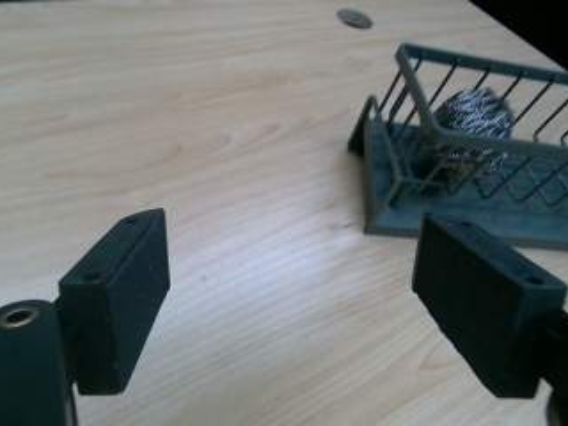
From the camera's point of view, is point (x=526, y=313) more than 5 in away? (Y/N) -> N
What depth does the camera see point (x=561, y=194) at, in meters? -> 0.35 m
